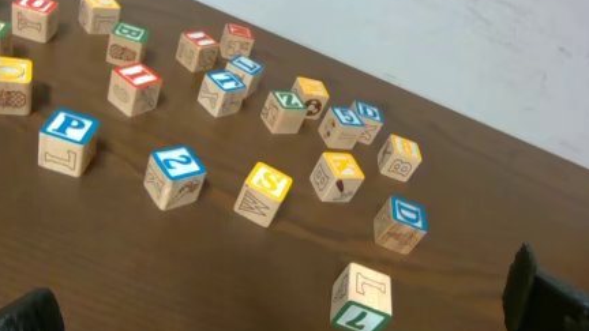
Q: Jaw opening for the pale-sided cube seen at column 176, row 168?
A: 4.4cm
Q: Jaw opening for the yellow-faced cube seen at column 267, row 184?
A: 2.8cm
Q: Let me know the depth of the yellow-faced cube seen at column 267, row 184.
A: 31.9cm
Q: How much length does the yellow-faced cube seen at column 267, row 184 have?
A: 4.1cm
